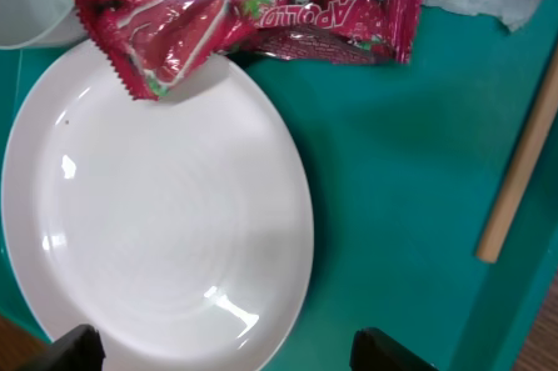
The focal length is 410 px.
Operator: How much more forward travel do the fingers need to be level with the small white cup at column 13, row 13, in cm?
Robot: ~17 cm
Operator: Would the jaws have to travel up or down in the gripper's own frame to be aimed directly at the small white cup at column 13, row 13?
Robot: up
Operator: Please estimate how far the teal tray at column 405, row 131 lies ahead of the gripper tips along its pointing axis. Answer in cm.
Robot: ~9 cm
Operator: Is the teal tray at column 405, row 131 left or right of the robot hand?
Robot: right
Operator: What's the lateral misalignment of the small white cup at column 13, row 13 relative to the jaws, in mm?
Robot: left 118 mm
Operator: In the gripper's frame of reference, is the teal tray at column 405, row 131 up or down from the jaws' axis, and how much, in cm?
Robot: up 3 cm
